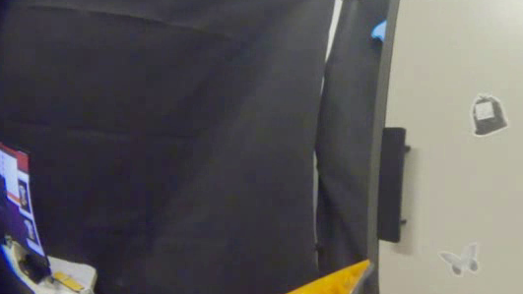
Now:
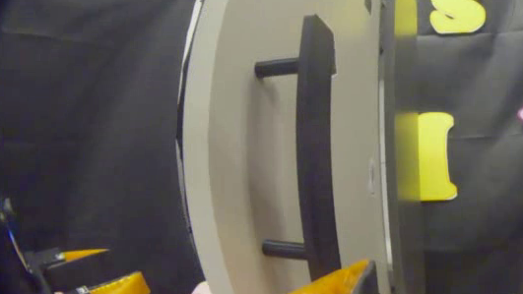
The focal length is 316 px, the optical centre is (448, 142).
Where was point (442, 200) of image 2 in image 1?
out of view
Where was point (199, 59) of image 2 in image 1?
moved
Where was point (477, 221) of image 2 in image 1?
out of view
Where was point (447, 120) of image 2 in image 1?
out of view
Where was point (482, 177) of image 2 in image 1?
out of view
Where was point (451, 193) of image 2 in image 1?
out of view
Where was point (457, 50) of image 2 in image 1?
out of view
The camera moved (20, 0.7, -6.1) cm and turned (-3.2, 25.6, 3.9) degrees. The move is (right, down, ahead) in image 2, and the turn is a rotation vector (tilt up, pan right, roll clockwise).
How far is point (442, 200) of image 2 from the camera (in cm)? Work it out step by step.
Same point in image 1: out of view, so can't triangulate
Depth ~ 95.3 cm
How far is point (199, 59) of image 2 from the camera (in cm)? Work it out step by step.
Same point in image 1: it moved, so can't triangulate
Depth ~ 8.8 cm
